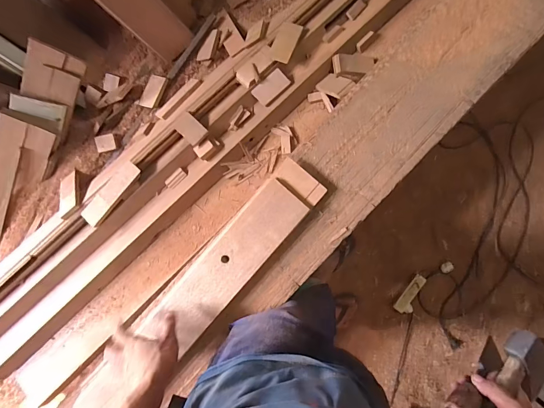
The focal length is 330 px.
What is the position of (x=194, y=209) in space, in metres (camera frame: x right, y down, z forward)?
(-0.169, 0.012, 0.755)

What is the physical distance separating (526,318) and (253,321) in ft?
3.788

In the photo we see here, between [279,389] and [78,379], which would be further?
[78,379]

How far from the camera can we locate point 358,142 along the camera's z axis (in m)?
0.650

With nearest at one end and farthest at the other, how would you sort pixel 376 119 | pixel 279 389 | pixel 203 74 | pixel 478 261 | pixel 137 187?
pixel 279 389
pixel 376 119
pixel 137 187
pixel 203 74
pixel 478 261

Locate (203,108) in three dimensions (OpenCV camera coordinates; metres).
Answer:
(-0.153, -0.219, 0.775)

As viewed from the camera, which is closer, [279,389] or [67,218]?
[279,389]

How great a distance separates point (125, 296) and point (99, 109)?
49.4 centimetres

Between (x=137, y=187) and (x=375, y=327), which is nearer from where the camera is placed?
(x=137, y=187)

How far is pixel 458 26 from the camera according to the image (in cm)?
61.9

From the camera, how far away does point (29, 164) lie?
2.835 ft

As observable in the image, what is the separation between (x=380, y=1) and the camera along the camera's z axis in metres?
0.748

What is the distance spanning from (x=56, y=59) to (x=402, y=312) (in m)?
1.273

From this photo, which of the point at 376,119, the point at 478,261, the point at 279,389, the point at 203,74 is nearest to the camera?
the point at 279,389

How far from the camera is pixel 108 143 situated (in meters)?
0.857

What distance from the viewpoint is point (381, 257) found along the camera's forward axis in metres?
1.273

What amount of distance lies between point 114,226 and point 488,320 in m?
1.284

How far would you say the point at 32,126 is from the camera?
809 mm

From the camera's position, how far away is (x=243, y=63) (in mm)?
773

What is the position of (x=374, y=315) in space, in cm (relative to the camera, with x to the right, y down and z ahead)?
(39.9, 43.4, 125.3)

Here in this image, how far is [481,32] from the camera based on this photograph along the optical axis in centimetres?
60.6

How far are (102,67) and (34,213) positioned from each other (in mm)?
423

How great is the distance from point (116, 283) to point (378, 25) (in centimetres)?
82.8
